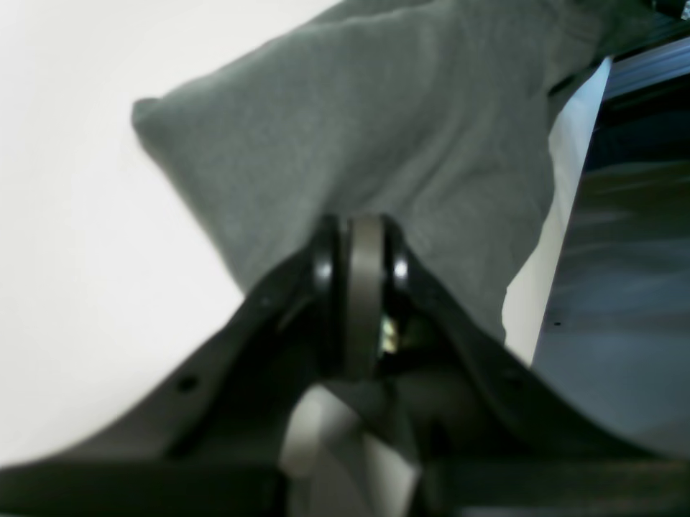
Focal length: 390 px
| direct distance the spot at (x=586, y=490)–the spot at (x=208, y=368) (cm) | 6 |
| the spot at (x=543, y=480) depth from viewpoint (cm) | 4 |
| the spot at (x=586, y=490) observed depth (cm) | 4 |
